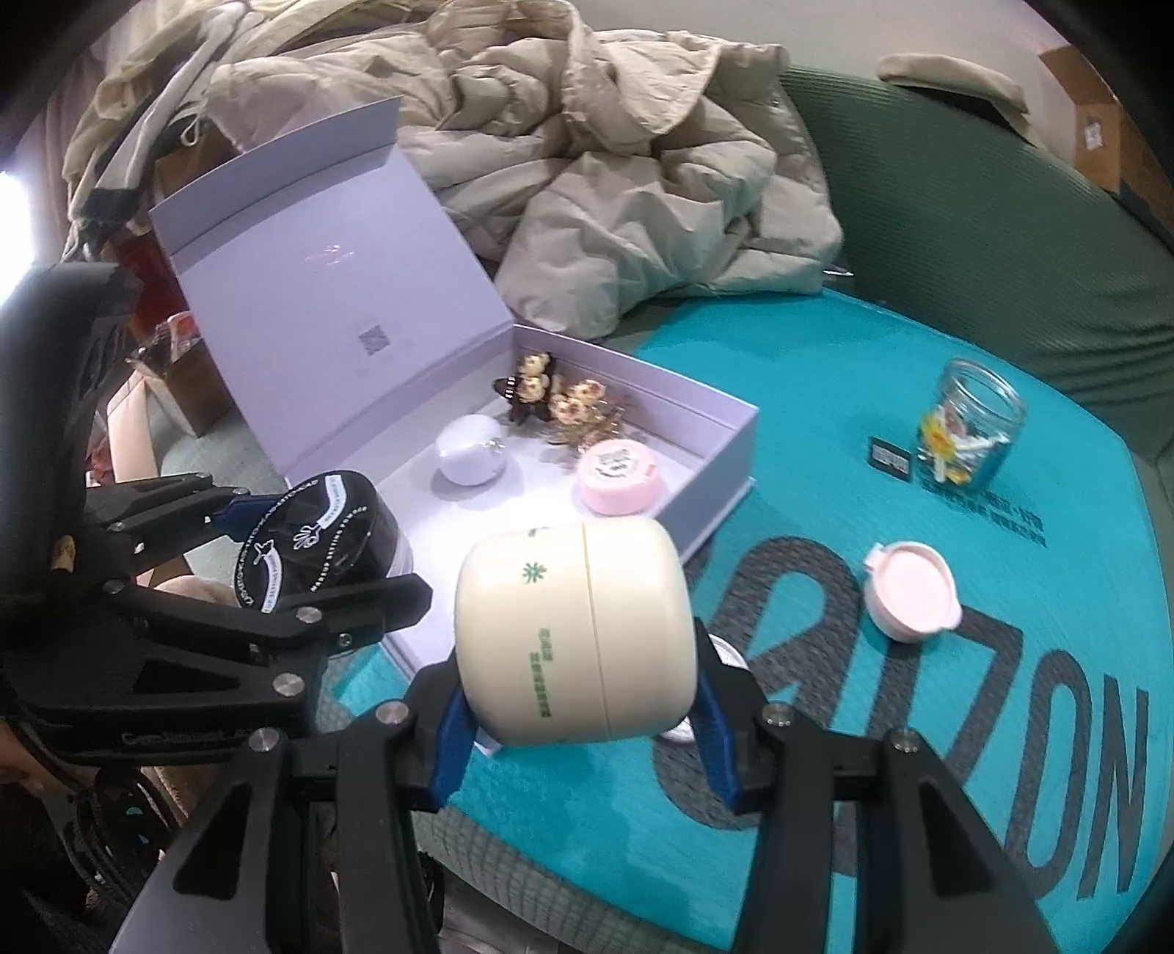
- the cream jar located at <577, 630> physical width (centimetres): 4.7
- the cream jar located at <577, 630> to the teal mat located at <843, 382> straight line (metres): 0.378
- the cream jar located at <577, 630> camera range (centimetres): 8.0
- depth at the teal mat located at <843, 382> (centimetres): 34.6
